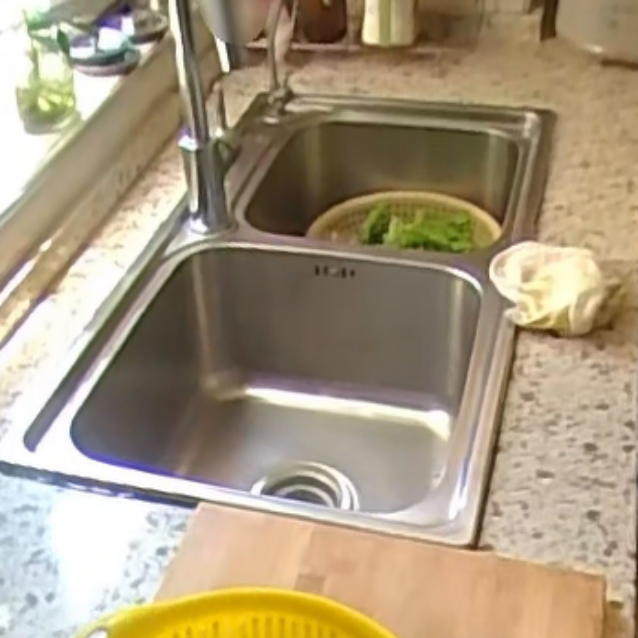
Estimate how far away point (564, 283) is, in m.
0.960
